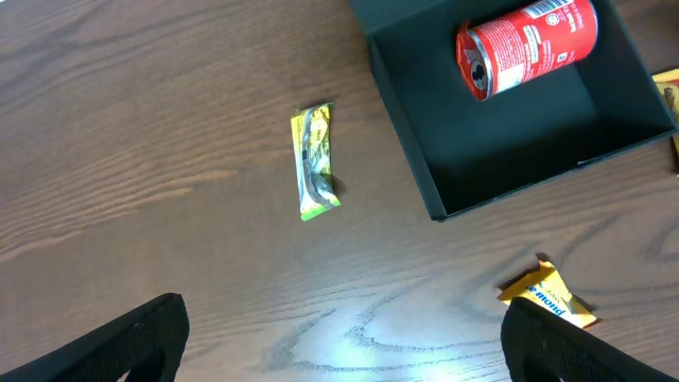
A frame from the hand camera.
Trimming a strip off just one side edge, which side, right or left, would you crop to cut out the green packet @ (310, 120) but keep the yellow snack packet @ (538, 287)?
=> left
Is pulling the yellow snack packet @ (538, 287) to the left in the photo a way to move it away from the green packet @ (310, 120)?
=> no
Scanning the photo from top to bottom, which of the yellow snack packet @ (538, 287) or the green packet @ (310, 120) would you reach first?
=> the green packet
